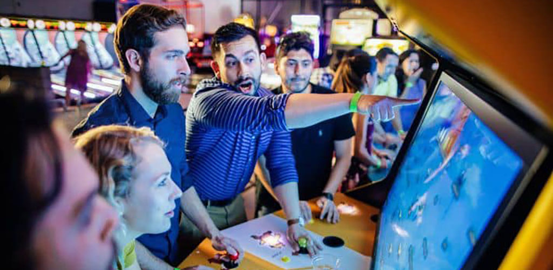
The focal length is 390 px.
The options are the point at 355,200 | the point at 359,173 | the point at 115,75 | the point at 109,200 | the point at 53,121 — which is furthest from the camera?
the point at 115,75

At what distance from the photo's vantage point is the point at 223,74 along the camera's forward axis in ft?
5.55

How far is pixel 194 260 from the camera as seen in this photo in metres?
1.41

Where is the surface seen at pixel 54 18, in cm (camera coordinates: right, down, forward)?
(-390, -206, 692)

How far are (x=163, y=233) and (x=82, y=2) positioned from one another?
7.82 meters

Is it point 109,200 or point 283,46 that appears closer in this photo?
point 109,200

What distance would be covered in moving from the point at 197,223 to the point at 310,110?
0.79 metres

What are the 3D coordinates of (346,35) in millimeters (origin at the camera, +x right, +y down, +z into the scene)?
(1298, -1835, 7246)

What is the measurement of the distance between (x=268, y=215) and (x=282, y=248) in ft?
1.06

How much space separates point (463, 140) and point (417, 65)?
3.66m

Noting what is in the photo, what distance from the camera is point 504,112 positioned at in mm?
561

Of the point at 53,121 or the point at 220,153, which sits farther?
the point at 220,153

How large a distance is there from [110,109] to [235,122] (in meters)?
0.49

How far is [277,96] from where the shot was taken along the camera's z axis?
114 cm

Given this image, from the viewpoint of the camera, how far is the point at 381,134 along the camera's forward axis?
354 centimetres

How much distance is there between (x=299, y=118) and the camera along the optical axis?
3.58 ft

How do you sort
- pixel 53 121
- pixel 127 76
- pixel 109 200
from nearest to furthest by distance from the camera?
pixel 53 121 < pixel 109 200 < pixel 127 76

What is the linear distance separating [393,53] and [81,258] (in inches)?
154

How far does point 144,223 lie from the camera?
1.04 m

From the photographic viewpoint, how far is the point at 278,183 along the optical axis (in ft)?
5.84

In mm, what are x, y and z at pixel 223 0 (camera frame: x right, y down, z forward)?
(-1651, -4166, 12211)

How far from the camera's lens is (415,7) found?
453 millimetres

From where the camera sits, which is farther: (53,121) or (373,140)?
(373,140)
